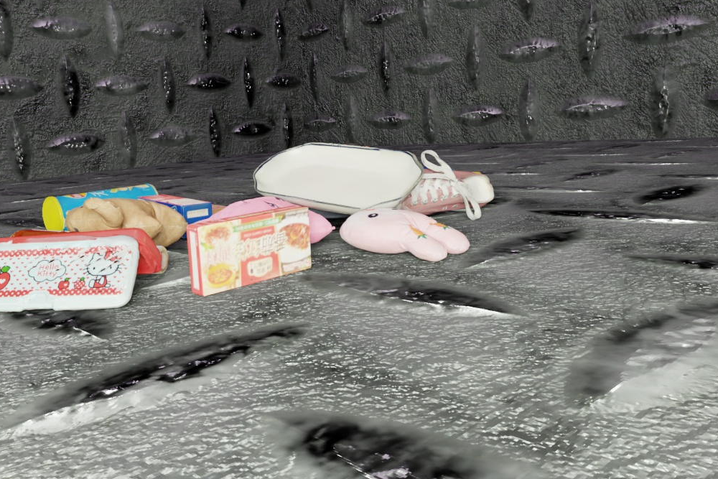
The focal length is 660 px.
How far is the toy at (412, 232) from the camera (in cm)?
82.4
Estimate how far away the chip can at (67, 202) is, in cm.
123.6
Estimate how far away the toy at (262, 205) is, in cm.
88.4
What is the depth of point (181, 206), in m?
1.101
